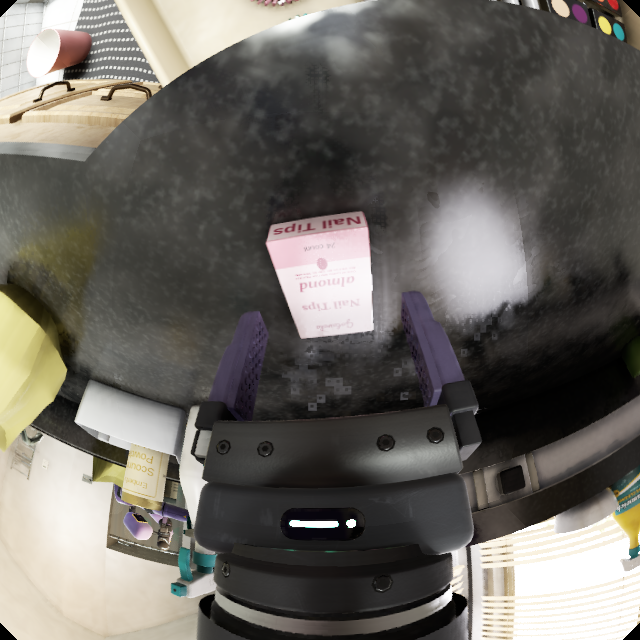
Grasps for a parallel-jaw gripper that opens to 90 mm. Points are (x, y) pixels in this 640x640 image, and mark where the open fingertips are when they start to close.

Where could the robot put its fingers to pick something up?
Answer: [[270, 285], [386, 270]]

